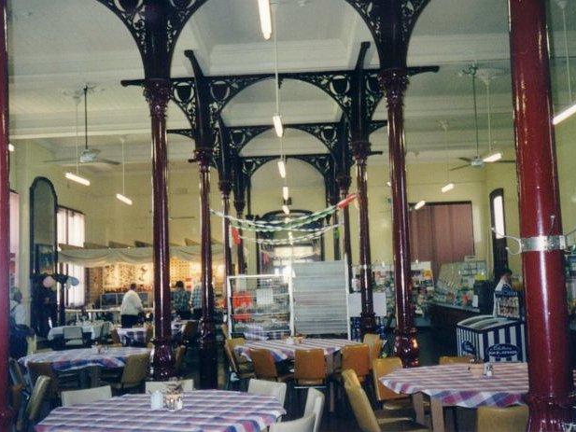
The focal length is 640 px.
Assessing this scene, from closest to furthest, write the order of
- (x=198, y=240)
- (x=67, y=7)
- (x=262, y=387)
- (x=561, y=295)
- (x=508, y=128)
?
1. (x=561, y=295)
2. (x=262, y=387)
3. (x=67, y=7)
4. (x=508, y=128)
5. (x=198, y=240)

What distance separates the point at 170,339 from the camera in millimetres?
7469

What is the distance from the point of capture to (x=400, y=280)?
7293 millimetres

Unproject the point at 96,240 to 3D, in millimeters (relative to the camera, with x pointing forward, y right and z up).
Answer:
(22469, -6776, -860)

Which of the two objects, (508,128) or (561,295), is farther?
(508,128)

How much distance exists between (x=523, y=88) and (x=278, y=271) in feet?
63.3

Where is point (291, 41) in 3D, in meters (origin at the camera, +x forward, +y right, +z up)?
(10.67, 0.06, 2.93)

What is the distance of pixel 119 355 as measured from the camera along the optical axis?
28.0ft

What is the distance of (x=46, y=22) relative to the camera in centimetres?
957

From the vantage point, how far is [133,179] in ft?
75.6

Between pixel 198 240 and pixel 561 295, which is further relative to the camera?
pixel 198 240

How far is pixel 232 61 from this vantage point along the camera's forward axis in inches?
430

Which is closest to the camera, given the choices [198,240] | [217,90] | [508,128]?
[217,90]

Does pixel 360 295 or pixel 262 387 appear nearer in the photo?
pixel 262 387

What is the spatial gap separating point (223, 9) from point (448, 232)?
14.8 m

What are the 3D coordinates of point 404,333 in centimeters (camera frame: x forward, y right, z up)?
(725, 133, -134)

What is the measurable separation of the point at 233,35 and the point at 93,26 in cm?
219

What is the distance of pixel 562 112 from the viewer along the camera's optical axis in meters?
10.0

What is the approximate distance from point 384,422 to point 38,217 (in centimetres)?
1458

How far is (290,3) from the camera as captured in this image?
9.20 meters

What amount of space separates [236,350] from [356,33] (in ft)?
16.8

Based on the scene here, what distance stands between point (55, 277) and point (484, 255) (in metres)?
13.6

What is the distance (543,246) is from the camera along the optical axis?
3.07 m
